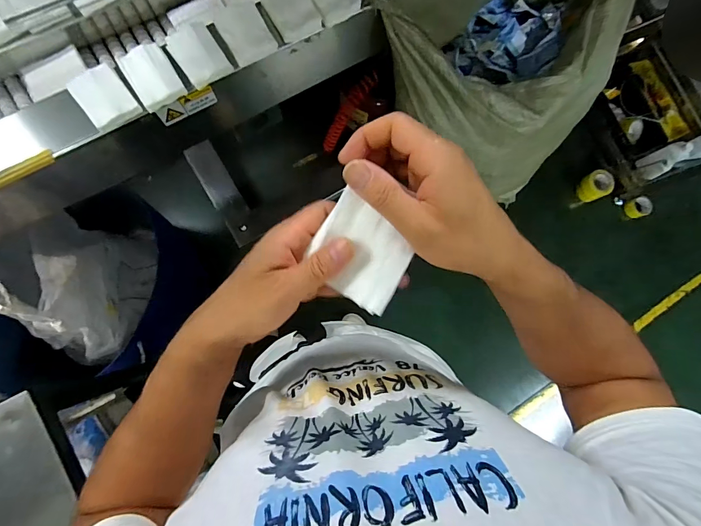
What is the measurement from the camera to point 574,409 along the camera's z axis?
38.2cm

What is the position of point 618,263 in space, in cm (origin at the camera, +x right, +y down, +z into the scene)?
(118.9, 0.2, 161.9)

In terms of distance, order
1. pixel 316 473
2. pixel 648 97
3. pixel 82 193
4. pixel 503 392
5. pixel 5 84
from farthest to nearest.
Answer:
1. pixel 648 97
2. pixel 503 392
3. pixel 82 193
4. pixel 5 84
5. pixel 316 473

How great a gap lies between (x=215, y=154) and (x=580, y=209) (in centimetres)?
158.7

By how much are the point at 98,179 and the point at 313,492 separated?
1.295 meters

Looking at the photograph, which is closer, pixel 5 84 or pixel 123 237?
pixel 5 84

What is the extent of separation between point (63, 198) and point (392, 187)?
1.156 m

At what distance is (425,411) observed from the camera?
28.2 cm

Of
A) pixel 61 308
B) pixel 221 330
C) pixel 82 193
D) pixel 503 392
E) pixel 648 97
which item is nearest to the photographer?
pixel 221 330

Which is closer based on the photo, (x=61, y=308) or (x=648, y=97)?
(x=61, y=308)

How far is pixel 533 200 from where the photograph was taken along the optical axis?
5.540 feet

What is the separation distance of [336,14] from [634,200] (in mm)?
1570

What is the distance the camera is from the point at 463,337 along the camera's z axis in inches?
53.58

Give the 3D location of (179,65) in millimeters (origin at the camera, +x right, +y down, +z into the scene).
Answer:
(-282, -325, 600)

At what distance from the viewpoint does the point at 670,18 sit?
1499mm

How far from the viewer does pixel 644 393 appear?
0.340 m

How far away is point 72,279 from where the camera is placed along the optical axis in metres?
0.782

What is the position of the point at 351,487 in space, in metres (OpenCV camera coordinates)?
(0.001, 0.137, 0.222)

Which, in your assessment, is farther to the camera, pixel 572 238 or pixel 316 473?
pixel 572 238

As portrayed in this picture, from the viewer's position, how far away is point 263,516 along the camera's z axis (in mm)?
215

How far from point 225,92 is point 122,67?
862mm

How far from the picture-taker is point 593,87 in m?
0.970

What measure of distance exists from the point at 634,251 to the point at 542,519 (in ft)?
5.917
